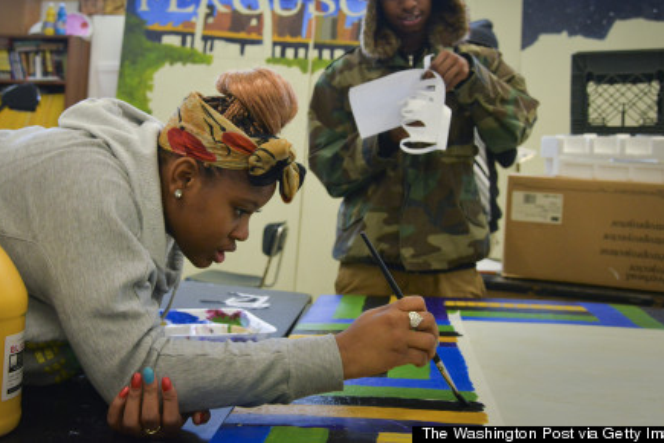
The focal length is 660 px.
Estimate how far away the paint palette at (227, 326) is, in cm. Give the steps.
Edge pixels: (165, 327), (276, 327)
True span ≈ 21.6 cm
Apparent span = 276 − 165 = 111 px
Depth = focal length × true span / apparent span = 660 × 21.6 / 111 = 128.4 cm
